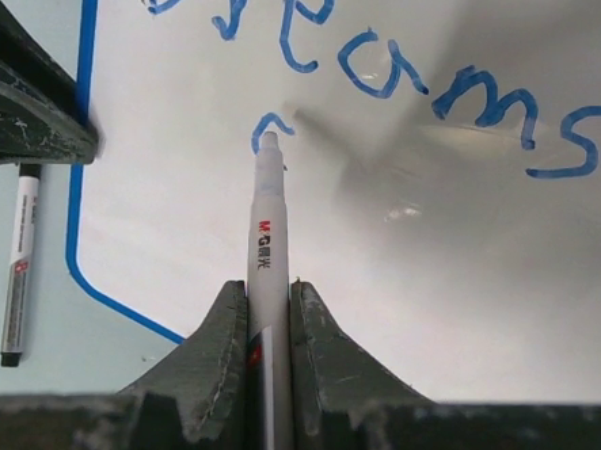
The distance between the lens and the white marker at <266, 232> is 15 cm.
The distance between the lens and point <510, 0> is 16 cm.
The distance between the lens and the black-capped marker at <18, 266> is 30 cm.
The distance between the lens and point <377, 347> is 24 cm.
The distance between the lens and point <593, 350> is 21 cm.
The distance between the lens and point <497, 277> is 20 cm.
